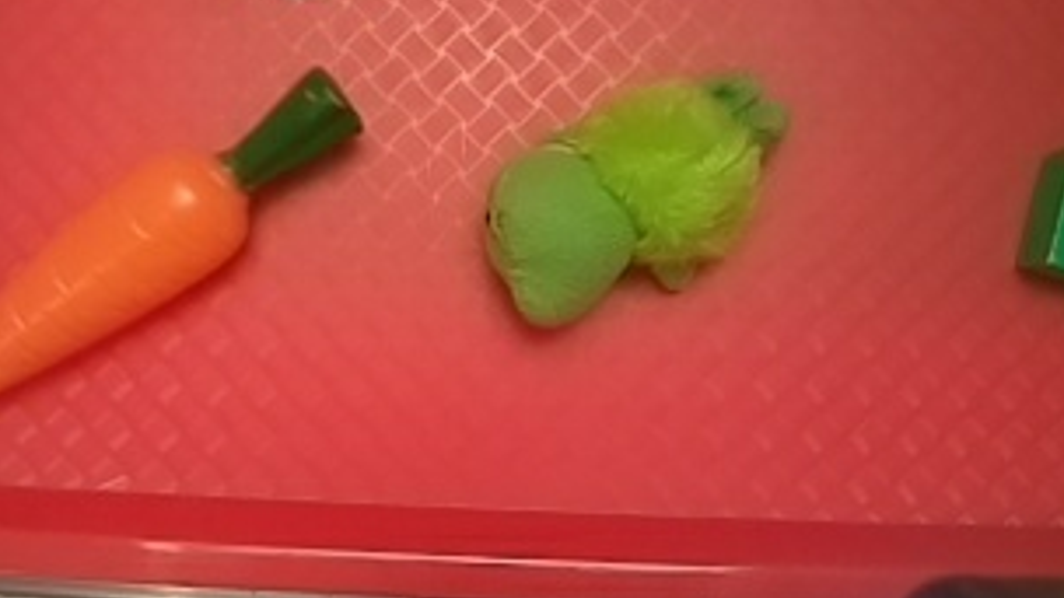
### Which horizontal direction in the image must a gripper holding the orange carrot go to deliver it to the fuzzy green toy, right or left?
right

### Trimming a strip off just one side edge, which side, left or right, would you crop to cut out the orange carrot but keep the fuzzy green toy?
left

